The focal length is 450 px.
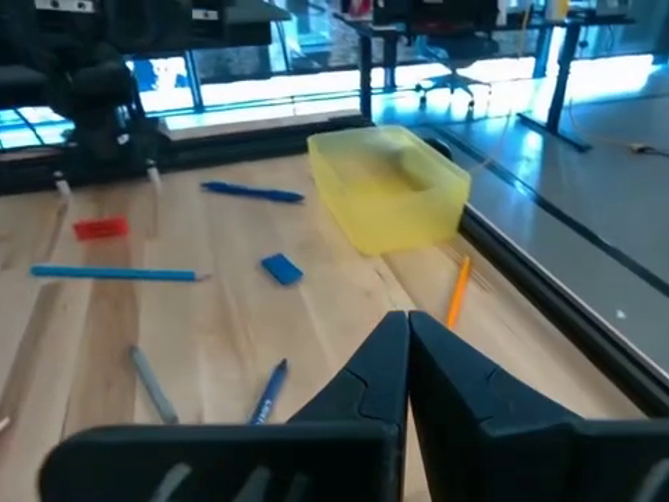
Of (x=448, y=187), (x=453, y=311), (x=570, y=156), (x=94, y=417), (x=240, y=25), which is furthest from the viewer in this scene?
(x=570, y=156)

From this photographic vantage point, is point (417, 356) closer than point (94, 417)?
Yes

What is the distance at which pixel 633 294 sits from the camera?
5.547 ft

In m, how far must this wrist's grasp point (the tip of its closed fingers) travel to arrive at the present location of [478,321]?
0.284

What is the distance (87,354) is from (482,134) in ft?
10.607

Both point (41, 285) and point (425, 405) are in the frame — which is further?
point (41, 285)

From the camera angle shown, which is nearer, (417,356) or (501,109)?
(417,356)

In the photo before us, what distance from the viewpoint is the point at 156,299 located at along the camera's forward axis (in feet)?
1.360

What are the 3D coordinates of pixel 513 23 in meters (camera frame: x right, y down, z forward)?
(0.961, -1.222, 2.341)

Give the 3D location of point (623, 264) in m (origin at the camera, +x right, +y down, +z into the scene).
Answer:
(1.251, 0.057, 1.855)

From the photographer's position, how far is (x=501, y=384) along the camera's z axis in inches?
2.66

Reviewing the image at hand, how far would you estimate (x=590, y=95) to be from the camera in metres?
3.735

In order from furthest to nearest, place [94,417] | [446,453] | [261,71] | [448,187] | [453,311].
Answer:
[261,71], [448,187], [453,311], [94,417], [446,453]

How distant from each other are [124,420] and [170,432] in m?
0.317

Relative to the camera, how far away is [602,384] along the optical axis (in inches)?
12.14

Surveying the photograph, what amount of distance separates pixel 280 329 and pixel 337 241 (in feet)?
0.451

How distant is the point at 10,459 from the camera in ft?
0.951

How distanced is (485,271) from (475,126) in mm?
3195

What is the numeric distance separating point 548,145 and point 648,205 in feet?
2.902

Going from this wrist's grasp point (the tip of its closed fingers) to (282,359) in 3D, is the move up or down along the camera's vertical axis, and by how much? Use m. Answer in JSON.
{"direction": "down", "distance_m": 0.063}

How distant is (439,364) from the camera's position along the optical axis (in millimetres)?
75

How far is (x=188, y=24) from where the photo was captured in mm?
465

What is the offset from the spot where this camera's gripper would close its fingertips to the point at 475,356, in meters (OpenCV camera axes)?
(0.006, 0.000, -0.030)

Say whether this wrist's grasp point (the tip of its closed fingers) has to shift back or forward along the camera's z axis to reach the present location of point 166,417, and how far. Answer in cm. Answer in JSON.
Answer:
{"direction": "forward", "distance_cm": 19.9}

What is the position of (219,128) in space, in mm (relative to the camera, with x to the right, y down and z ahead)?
(-186, -199, 753)

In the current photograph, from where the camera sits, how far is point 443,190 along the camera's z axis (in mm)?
428

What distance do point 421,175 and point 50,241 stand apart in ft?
1.371
